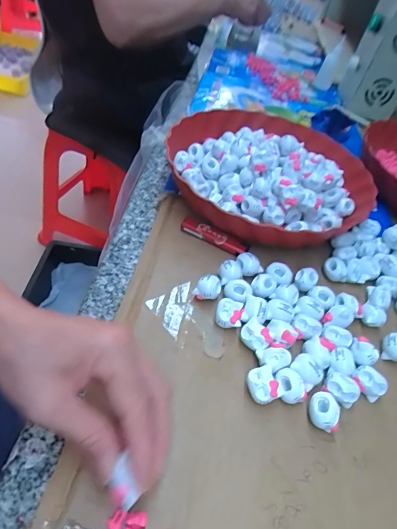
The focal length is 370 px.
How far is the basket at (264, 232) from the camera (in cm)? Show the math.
Edges: (165, 139), (369, 213)
Physical span ≈ 25.8 cm
Span in pixels = √((369 - 165)² + (213 - 139)²) = 217 px
Distance from the camera = focal length × physical span / span in pixels = 370 × 25.8 / 217 = 44.0 cm
